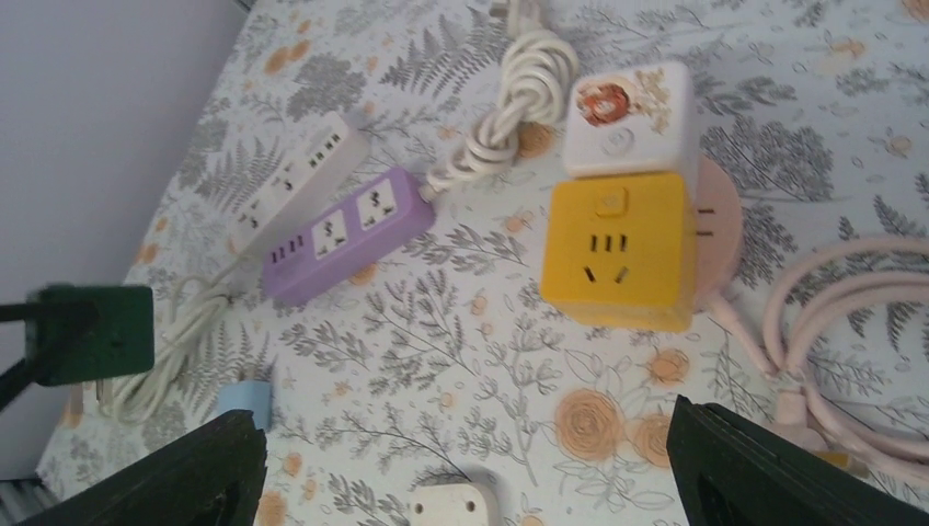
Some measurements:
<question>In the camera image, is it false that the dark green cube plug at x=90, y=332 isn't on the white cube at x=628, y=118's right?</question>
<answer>no</answer>
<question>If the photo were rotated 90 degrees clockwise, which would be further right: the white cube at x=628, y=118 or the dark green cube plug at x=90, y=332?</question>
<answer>the white cube</answer>
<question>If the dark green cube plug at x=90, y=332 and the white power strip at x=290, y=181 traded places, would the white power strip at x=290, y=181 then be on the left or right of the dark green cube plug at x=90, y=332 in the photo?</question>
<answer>left</answer>
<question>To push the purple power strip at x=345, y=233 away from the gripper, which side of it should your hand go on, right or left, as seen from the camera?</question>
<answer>right</answer>
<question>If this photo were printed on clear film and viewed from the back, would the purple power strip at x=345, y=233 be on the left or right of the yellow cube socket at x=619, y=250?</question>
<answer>right</answer>
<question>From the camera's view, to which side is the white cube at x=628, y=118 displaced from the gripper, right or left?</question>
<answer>right</answer>
